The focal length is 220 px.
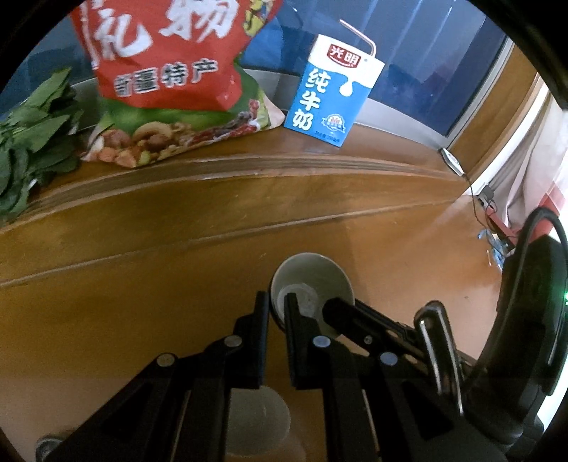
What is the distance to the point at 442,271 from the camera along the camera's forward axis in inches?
11.84

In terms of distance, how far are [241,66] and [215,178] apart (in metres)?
0.126

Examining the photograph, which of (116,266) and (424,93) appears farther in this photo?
(424,93)

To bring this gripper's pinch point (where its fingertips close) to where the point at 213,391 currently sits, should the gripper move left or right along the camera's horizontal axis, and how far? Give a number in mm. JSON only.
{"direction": "left", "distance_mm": 18}

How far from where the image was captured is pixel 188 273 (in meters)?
0.193

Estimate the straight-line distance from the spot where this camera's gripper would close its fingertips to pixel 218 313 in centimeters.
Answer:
7.7

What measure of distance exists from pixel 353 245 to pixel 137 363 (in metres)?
0.274

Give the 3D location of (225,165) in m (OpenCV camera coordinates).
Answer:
(-0.037, -0.058, 0.154)

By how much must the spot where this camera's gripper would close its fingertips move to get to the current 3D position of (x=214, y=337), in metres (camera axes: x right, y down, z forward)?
(-0.051, 0.047, 0.039)

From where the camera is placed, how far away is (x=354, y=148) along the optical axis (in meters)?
0.220

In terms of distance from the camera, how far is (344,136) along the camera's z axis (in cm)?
19.5

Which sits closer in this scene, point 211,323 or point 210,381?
point 210,381

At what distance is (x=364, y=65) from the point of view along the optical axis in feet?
0.425

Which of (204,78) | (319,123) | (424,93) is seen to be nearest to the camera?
(204,78)

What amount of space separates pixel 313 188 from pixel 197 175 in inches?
4.52

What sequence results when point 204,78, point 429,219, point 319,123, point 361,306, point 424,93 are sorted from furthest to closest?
point 429,219
point 424,93
point 319,123
point 361,306
point 204,78

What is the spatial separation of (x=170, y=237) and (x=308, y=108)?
0.588 feet

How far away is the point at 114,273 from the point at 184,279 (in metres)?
0.073

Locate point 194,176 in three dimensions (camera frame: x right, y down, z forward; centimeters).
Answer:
(-5.9, -4.7, 14.6)

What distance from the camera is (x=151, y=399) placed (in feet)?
0.147

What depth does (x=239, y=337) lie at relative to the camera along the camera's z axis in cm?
7.9

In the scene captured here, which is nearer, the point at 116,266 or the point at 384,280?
the point at 116,266

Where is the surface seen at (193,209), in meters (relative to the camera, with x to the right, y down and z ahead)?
(-0.067, -0.027, 0.171)

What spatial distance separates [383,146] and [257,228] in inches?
8.44

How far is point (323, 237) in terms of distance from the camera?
0.853 ft

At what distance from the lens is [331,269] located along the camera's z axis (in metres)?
0.146

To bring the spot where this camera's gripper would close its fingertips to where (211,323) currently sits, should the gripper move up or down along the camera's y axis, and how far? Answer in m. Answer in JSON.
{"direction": "down", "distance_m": 0.036}
